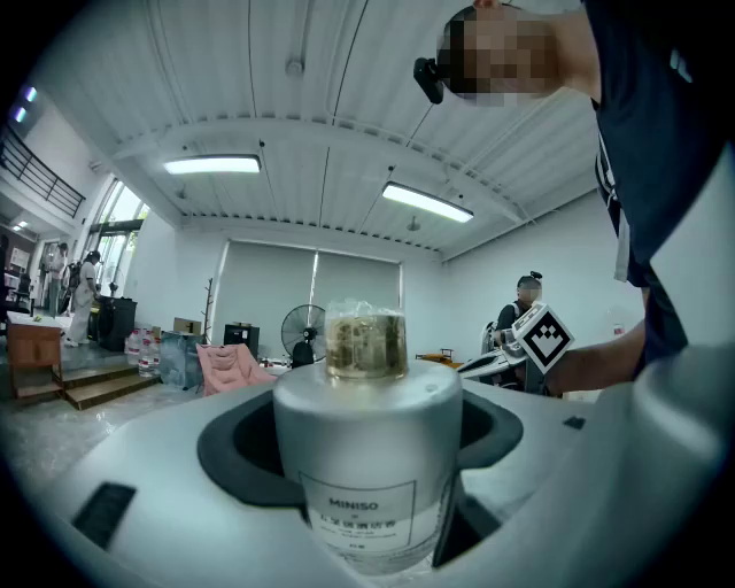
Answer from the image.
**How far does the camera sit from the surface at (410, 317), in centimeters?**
approximately 346.3 cm

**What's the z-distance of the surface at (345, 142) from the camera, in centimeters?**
approximately 126.1 cm

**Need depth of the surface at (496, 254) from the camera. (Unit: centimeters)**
approximately 266.5 cm

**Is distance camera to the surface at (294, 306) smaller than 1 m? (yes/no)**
no

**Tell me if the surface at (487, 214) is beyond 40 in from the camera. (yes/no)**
yes

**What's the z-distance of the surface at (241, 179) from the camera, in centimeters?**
approximately 180.1 cm

